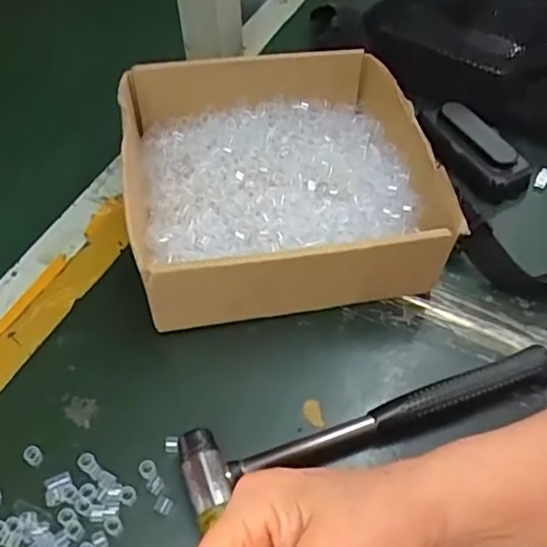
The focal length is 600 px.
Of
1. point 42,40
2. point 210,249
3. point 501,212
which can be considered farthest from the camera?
point 42,40

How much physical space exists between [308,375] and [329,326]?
41 millimetres

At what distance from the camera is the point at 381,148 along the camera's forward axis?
0.46m

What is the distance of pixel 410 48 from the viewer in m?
0.53

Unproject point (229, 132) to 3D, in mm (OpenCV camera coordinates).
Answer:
(-34, -110, 467)

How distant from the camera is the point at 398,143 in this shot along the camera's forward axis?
1.492ft

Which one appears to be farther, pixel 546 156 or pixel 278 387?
pixel 546 156

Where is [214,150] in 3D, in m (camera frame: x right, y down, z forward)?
(-0.046, -0.095, 0.464)

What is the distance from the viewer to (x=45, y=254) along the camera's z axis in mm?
440

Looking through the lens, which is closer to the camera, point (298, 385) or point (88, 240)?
point (298, 385)

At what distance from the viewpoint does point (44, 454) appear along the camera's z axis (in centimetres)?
35.3

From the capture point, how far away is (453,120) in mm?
487

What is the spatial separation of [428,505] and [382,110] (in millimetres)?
313

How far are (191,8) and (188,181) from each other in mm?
152

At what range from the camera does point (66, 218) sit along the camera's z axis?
46.1cm

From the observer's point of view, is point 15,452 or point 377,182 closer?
point 15,452

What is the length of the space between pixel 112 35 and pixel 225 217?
0.33m

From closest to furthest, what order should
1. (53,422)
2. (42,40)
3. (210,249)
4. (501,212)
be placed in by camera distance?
(53,422) < (210,249) < (501,212) < (42,40)

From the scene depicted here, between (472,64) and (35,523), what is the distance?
18.52 inches

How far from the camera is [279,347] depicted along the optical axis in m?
0.40

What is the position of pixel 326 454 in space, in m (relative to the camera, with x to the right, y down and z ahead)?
(0.031, 0.105, 0.346)

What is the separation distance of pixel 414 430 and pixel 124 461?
17.3 cm

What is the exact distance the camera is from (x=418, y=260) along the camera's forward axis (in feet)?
1.27
